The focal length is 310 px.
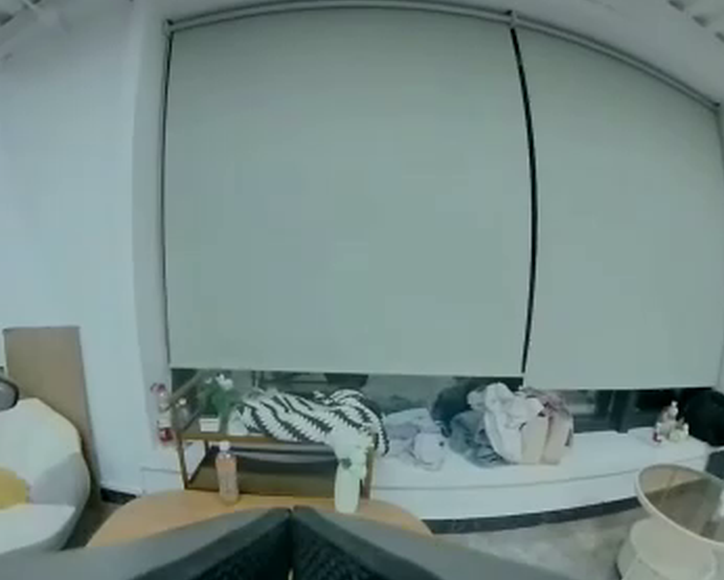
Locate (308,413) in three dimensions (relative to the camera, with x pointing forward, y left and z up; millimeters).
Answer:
(922, 159, -383)

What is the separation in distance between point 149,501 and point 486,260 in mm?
1657

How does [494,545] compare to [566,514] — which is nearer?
[494,545]

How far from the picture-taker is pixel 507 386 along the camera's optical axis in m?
1.485

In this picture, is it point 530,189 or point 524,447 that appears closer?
point 524,447

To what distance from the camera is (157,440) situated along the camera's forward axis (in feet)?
3.873

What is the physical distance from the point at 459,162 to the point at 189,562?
1.615 metres

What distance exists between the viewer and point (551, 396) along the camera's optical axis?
4.463 ft

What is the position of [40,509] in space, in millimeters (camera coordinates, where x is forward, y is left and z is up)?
(657, 1283, -849)

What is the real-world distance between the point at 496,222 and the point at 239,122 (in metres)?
1.260

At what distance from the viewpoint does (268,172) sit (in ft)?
4.568

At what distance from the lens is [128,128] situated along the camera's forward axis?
3.727 ft

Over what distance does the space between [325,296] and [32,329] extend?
156.1 cm

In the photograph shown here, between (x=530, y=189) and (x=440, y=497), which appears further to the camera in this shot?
(x=530, y=189)

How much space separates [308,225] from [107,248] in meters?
0.912

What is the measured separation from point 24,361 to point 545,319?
8.930 ft

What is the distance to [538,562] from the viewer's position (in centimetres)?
105.8

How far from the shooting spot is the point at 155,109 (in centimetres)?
130.8

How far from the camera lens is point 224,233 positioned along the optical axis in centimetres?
138.2

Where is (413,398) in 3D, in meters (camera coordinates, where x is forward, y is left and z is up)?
(1.805, -0.317, -0.628)

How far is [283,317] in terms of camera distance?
4.583ft
